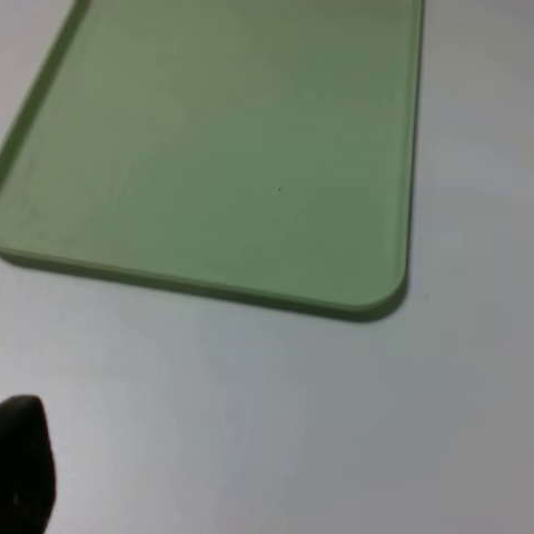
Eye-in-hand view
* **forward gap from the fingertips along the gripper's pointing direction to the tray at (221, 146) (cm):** 36.0
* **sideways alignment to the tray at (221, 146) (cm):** 5.8 to the left
